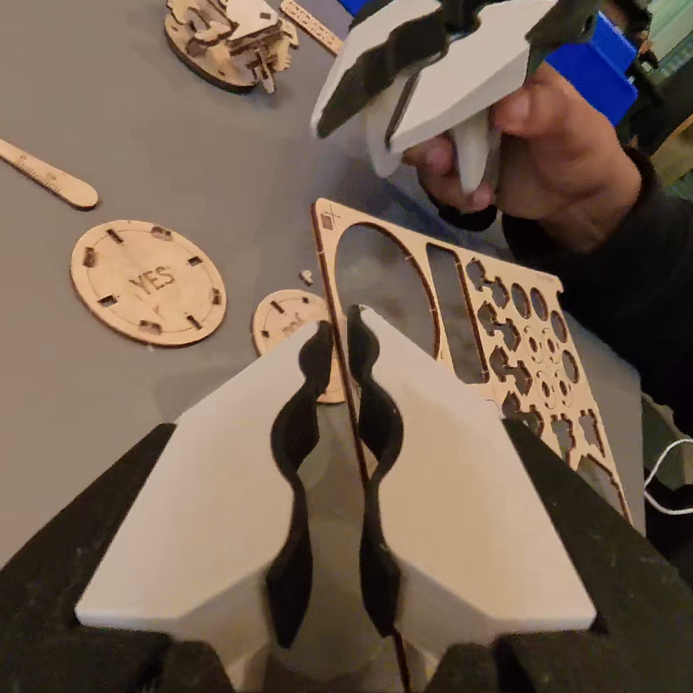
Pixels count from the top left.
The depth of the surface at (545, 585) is 6.7 centimeters.
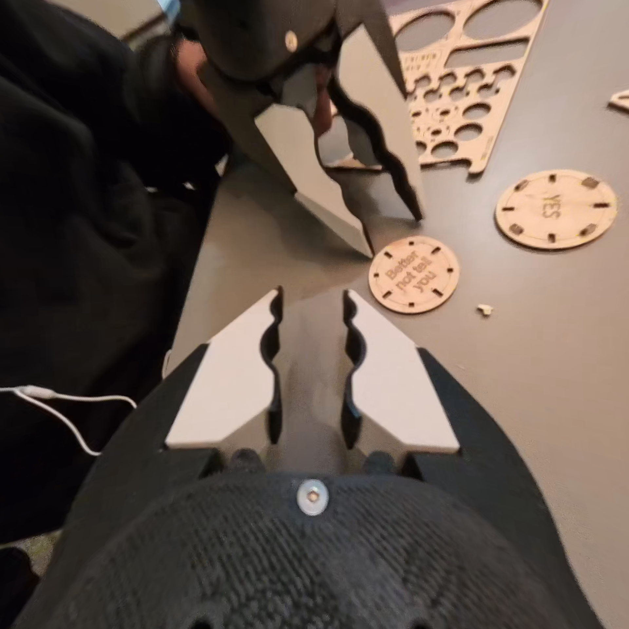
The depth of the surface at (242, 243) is 23.4 centimeters.
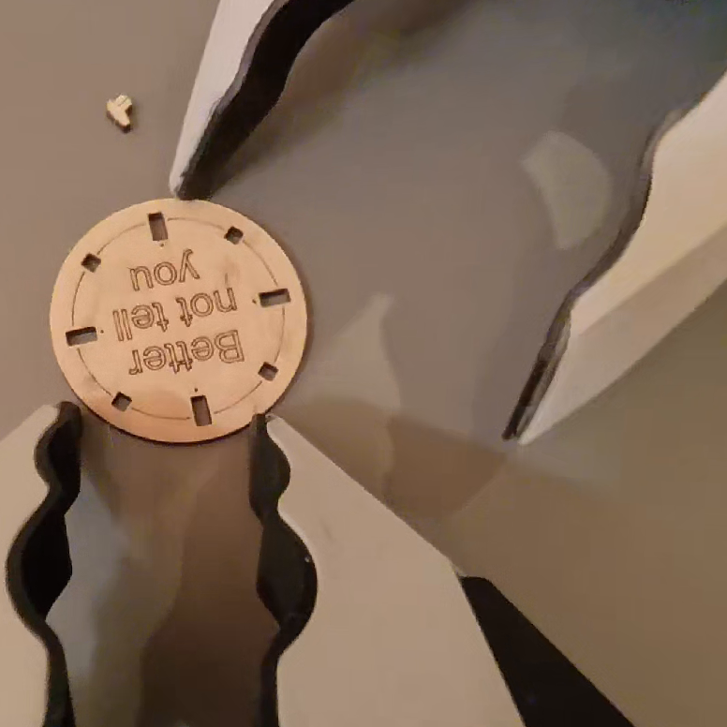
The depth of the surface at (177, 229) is 16.3 centimeters.
